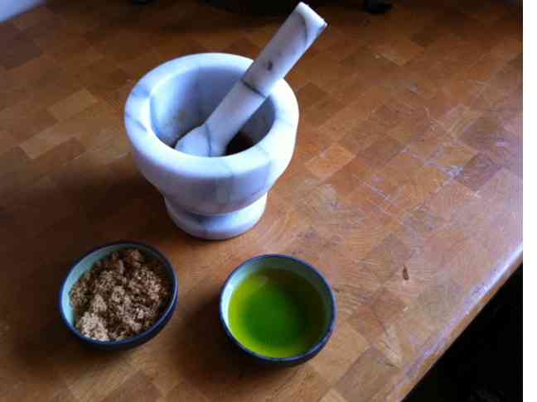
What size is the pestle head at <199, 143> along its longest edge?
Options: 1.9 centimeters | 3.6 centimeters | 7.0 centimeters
3.6 centimeters
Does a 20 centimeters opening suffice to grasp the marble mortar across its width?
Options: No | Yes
Yes
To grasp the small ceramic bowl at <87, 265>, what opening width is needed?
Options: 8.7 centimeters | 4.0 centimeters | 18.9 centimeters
8.7 centimeters
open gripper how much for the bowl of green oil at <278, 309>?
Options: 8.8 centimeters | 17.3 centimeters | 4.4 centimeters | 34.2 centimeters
8.8 centimeters
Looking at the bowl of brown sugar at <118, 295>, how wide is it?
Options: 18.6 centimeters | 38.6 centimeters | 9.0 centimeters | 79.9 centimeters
9.0 centimeters
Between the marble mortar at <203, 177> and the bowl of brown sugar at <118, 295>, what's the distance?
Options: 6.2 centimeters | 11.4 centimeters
11.4 centimeters
